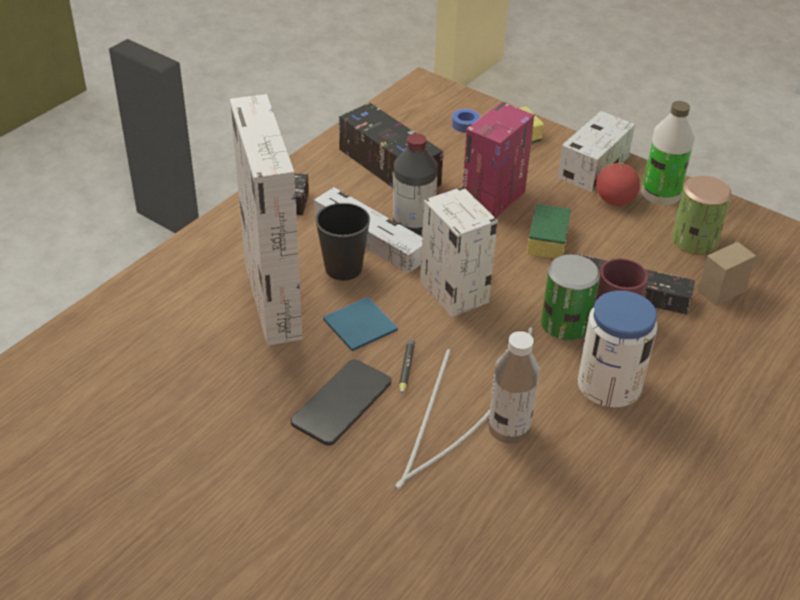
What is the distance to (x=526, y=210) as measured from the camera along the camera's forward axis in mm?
1866

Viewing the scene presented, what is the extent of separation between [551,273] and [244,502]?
0.537m

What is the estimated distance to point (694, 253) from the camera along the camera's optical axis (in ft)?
5.852

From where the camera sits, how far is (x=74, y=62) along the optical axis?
3.748 metres

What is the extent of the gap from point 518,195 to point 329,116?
1986 millimetres

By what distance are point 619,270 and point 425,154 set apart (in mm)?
350

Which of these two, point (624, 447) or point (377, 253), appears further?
point (377, 253)

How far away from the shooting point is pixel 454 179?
192.6 centimetres

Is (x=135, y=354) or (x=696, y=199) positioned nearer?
(x=135, y=354)

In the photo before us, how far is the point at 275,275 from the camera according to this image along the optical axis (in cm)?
152.8

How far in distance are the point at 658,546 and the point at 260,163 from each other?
2.284 feet

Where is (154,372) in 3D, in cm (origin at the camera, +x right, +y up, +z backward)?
(-34.7, -10.3, -156.9)

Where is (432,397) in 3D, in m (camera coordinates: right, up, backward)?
(0.045, -0.135, -1.539)

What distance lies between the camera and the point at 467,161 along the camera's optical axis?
5.906 ft

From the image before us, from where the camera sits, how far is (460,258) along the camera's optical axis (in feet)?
5.230

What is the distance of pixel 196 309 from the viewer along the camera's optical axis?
5.469 ft
